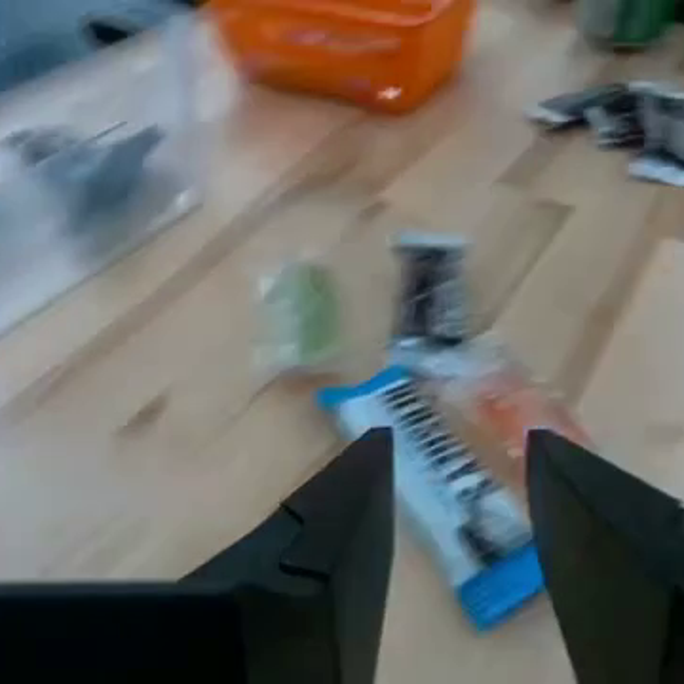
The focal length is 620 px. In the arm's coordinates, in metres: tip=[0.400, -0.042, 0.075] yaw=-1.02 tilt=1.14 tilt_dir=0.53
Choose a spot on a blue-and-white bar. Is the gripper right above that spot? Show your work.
Blue-and-white bar: pixel (439, 496)
Where the gripper would land: (431, 628)
Gap right in the image ≈ 0.003 m
Gap up in the image ≈ 0.033 m
Image right, in the arm's axes = (cos(yaw), sin(yaw)) = (cos(-1.02), sin(-1.02)) = (0.523, -0.852)
Image up, in the arm's axes = (-sin(yaw), cos(yaw)) = (0.852, 0.523)
Move = gap right × image right + gap up × image up = 0.003 × (0.523, -0.852) + 0.033 × (0.852, 0.523) = (0.030, 0.015) m
Goal = tip + move = (0.400, -0.042) + (0.030, 0.015) = (0.430, -0.027) m
Distance to move = √(0.030² + 0.015²) = 0.034 m
Lined up (within 0.02 m)? 0.034 ≥ 0.02, so no
